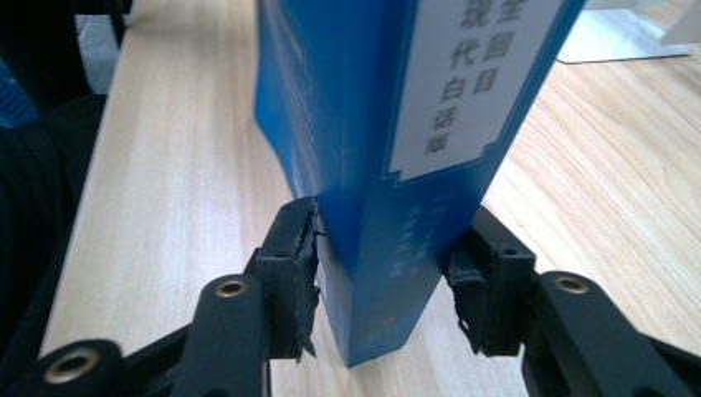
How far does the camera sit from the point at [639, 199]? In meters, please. 0.218 m
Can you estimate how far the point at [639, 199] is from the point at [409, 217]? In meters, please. 0.225 m
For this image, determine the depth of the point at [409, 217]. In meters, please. 0.067 m
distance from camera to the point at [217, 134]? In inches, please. 9.0 in
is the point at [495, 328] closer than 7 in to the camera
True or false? true
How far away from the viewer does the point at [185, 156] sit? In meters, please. 0.217 m
